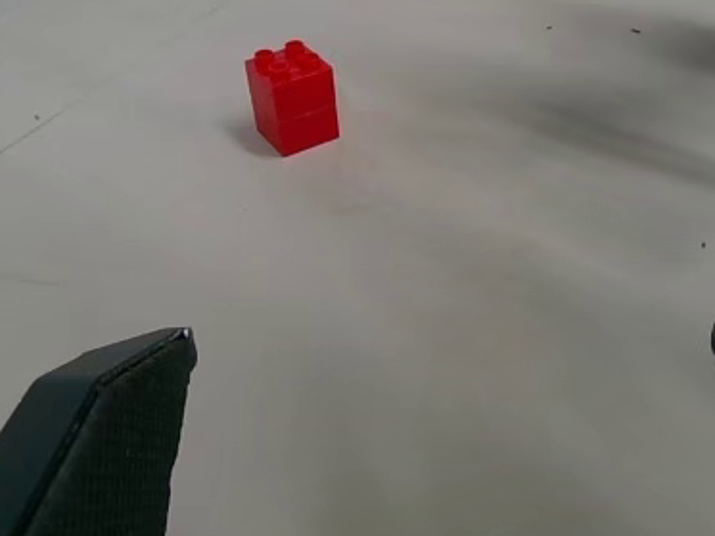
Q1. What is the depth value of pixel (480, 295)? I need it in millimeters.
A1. 272

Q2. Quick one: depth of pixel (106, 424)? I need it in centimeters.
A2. 7.4

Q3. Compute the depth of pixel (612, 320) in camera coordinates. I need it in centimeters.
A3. 25.7

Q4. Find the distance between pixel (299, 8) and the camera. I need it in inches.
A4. 19.0

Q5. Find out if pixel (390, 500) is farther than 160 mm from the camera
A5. yes

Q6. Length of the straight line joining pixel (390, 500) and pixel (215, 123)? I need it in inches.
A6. 9.2

